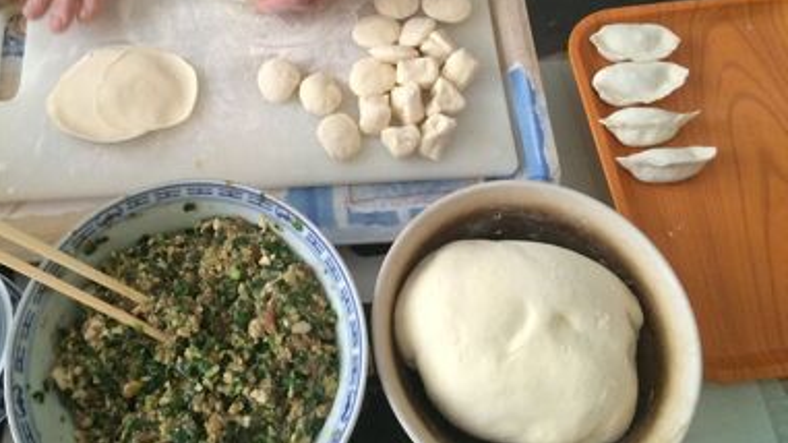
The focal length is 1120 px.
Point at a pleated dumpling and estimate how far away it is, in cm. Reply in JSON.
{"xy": [667, 164], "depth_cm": 77.1}
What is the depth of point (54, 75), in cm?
84.4
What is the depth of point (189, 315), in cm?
67.5
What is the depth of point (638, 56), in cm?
82.7
